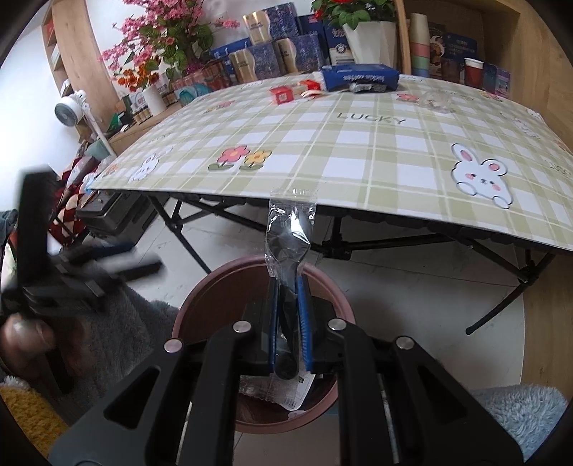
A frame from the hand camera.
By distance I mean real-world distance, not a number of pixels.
distance from pixel column 333, row 51 to pixel column 349, row 66: 49.0 cm
distance from pixel column 378, row 72 to pixel column 160, row 222: 115.8 cm
distance from pixel column 219, row 232 to pixel column 306, row 98: 67.5 cm
pixel column 349, row 66 distance from lens: 35.6 cm
